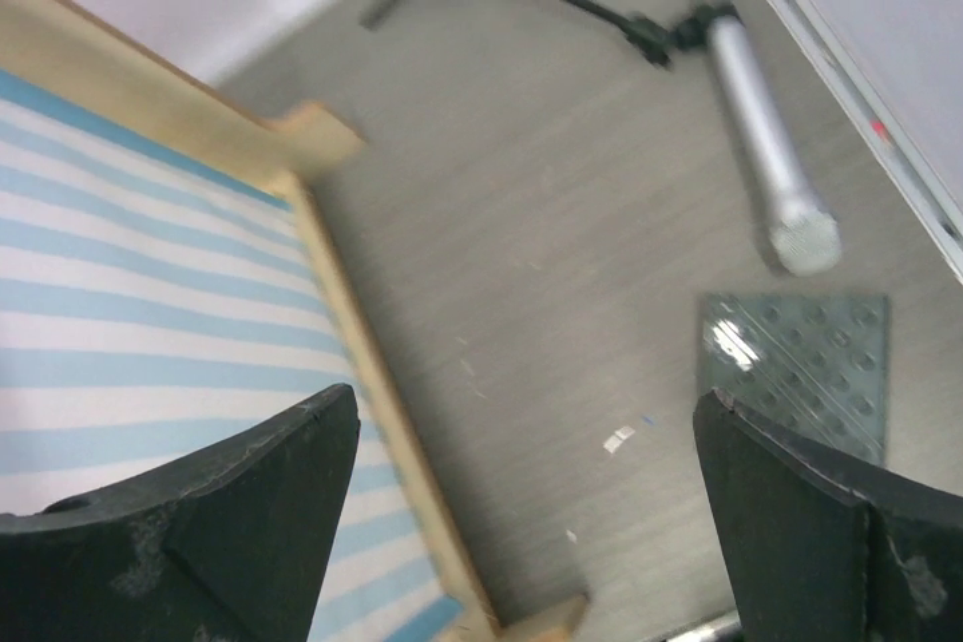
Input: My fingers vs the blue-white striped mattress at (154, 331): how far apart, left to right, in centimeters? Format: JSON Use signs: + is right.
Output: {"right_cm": -21.3}
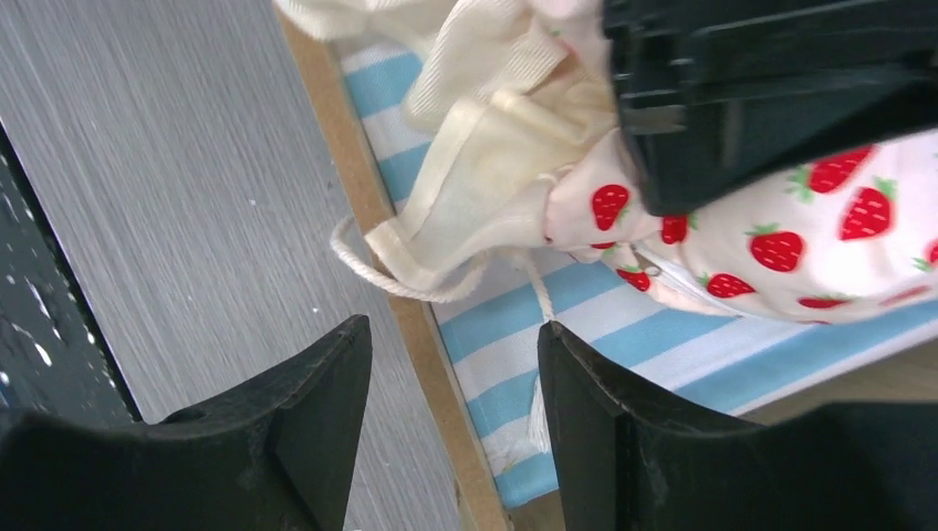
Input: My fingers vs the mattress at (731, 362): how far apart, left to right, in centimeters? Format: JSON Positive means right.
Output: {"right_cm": 14.0}
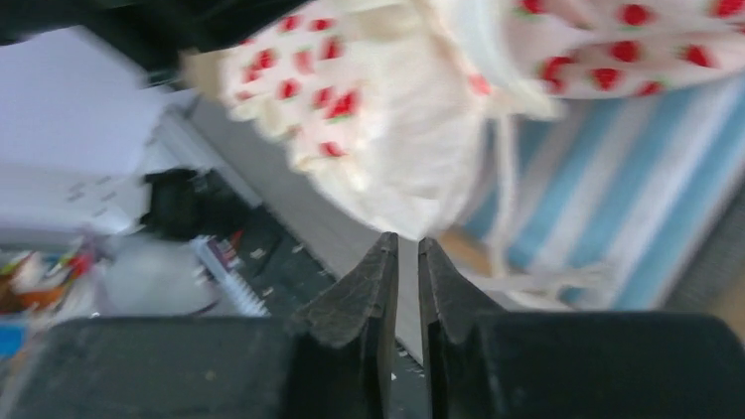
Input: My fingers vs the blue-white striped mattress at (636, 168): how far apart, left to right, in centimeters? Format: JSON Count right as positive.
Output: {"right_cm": 14.7}
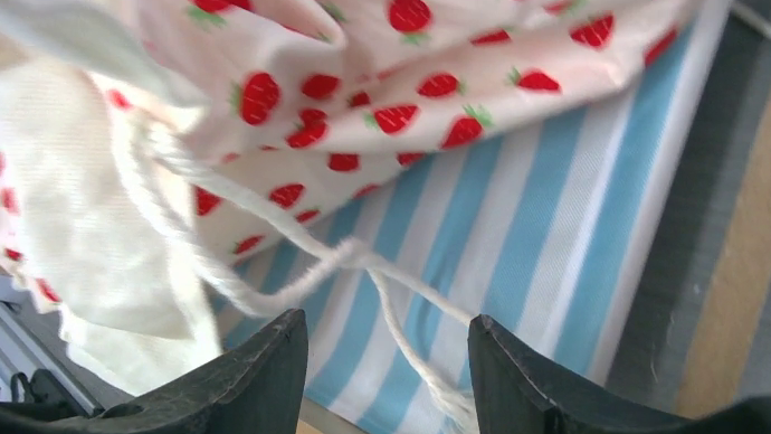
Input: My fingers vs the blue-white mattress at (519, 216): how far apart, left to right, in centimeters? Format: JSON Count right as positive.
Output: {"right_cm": 6.1}
